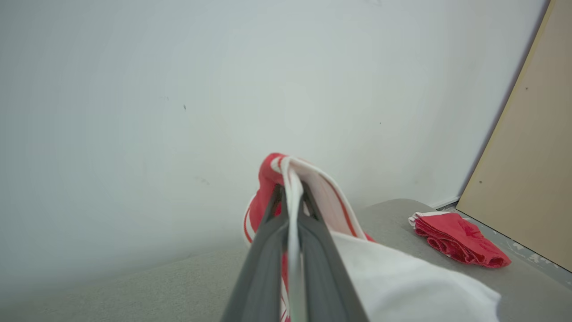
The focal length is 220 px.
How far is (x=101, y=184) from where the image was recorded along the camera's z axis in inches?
15.57

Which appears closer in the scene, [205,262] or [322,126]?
[205,262]

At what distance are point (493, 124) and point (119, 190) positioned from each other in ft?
5.49

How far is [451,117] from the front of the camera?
91.6 centimetres

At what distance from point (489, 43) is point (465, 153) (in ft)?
1.74

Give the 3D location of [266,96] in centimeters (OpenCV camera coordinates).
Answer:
(-4.1, -13.0, 49.2)

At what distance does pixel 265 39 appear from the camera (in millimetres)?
448

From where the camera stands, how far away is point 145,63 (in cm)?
36.7

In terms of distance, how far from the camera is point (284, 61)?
485mm

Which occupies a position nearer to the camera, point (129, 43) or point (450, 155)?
point (129, 43)

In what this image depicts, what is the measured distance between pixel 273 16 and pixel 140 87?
0.937ft

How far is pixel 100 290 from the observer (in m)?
0.31

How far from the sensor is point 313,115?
0.57 m

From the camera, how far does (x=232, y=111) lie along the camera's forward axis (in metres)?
0.47

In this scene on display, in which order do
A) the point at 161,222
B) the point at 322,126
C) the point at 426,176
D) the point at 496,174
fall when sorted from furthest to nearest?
1. the point at 496,174
2. the point at 426,176
3. the point at 322,126
4. the point at 161,222

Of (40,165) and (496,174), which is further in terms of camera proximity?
(496,174)

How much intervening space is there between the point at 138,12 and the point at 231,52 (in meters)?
0.16

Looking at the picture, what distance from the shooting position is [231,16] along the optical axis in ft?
1.32

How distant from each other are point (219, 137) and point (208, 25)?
0.692ft

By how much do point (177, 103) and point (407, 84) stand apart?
68.1cm

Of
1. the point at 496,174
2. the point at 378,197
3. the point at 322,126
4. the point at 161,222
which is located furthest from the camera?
the point at 496,174

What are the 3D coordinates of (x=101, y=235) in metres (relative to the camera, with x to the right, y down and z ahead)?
(-0.365, 0.160, 0.424)

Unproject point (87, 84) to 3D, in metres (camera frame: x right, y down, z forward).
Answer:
(-0.315, -0.112, 0.339)
